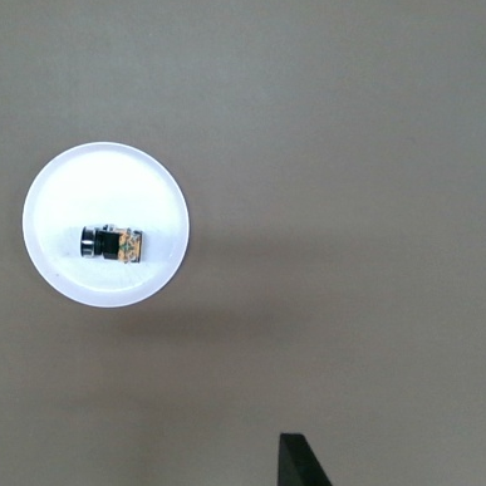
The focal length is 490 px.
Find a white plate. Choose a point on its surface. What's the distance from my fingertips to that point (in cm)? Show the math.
Where the fingertips would meet: pixel (140, 445), depth ~ 16.4 cm
White plate: pixel (104, 178), depth ~ 54.5 cm
Ahead = object depth - fingertip depth = 54.5 - 16.4 = 38.1 cm
Right of the fingertips ~ -6.5 cm
Down from the fingertips ~ -16.0 cm
Straight-line distance = sqrt(ahead**2 + right**2 + down**2) = sqrt(38.1**2 + (-6.5)**2 + (-16.0)**2) = 41.8 cm
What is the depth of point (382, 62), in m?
0.516
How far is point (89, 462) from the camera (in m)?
0.632
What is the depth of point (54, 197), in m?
0.549
